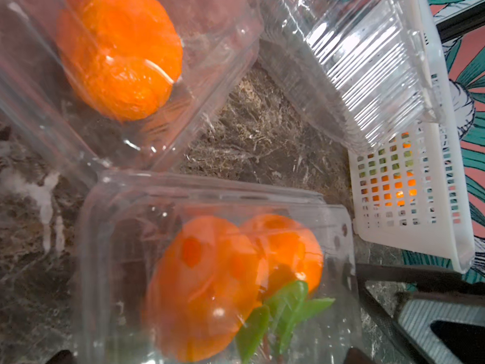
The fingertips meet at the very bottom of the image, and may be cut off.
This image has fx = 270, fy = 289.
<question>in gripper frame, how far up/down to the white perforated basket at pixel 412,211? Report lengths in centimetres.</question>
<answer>In gripper coordinates, the vertical correction needed to align with the white perforated basket at pixel 412,211 is 6 cm down.</answer>
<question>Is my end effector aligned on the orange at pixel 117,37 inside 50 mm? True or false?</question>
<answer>false</answer>
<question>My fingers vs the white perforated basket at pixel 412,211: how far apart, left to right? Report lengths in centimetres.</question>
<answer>Centering the tool tip on the white perforated basket at pixel 412,211 calls for a sideways translation of 24 cm to the right.</answer>
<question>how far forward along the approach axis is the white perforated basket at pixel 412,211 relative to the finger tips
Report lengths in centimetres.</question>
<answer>Measured along the approach axis, the fingertips are short of the white perforated basket at pixel 412,211 by 21 cm.</answer>
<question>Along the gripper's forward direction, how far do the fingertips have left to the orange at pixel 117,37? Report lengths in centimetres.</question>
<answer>The approach depth from the fingertips to the orange at pixel 117,37 is about 6 cm.</answer>
